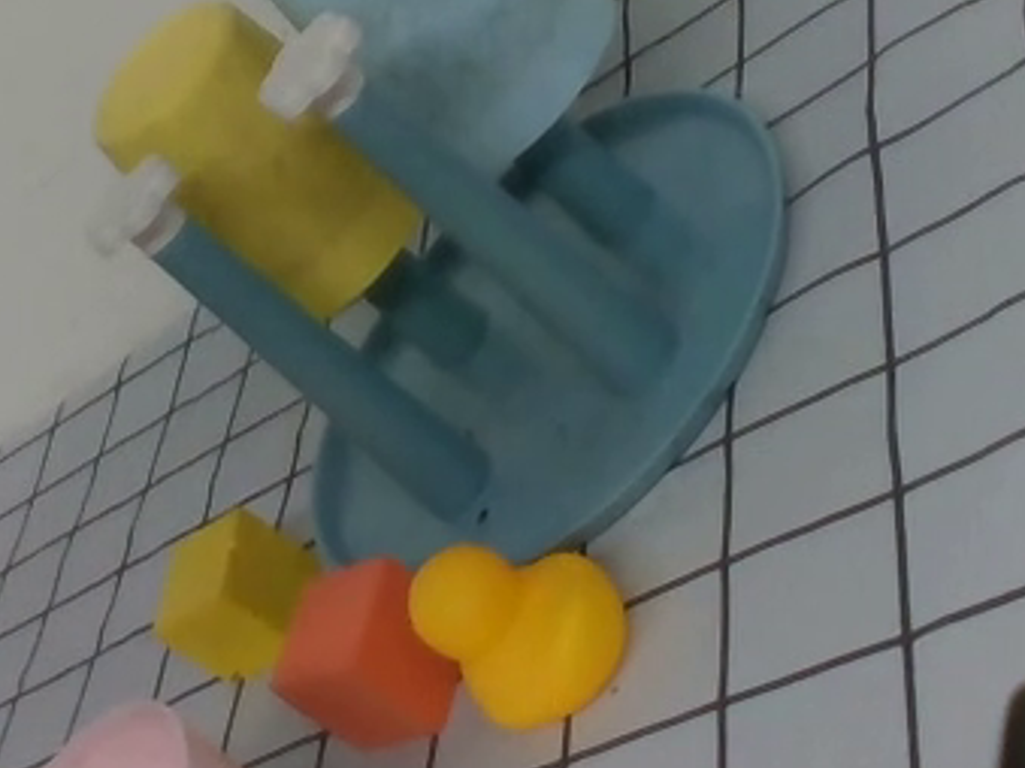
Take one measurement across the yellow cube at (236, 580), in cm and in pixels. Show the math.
Physical size ≈ 4.8 cm
Edges: (196, 661), (265, 523)
Size in the image = √((265 − 196)² + (661 − 523)²) = 154 px
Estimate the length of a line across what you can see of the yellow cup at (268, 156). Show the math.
Physical size ≈ 10.2 cm
Edges: (133, 54), (397, 253)
Size in the image = √((397 − 133)² + (253 − 54)²) = 331 px
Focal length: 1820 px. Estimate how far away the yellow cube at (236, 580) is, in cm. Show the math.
Distance from the camera = focal length × physical size ÷ size in the image = 1820 × 4.8 ÷ 154 = 56.7 cm
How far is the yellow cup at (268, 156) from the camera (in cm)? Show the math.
Distance from the camera = focal length × physical size ÷ size in the image = 1820 × 10.2 ÷ 331 = 56.1 cm
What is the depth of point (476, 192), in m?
0.454
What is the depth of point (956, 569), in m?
0.367
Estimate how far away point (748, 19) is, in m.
0.541
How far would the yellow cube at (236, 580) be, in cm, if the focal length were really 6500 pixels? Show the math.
Distance from the camera = focal length × physical size ÷ size in the image = 6500 × 4.8 ÷ 154 = 202.6 cm
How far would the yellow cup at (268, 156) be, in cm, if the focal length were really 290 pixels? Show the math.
Distance from the camera = focal length × physical size ÷ size in the image = 290 × 10.2 ÷ 331 = 8.9 cm
